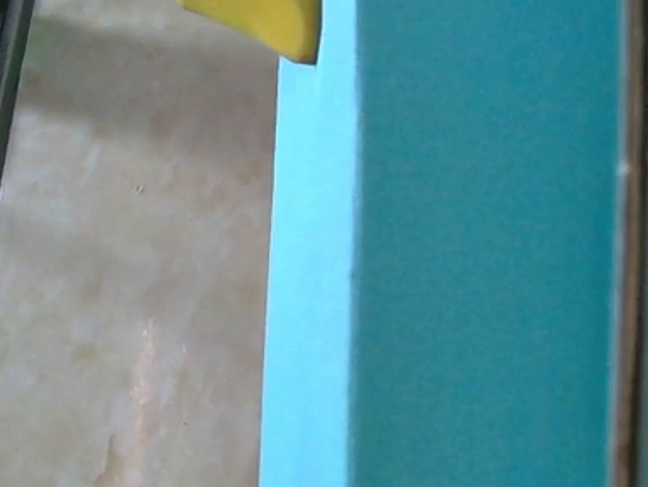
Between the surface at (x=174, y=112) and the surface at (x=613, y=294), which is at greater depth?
The surface at (x=174, y=112).
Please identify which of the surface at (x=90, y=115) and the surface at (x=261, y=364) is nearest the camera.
The surface at (x=261, y=364).
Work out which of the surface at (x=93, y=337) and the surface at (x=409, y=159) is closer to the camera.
The surface at (x=409, y=159).
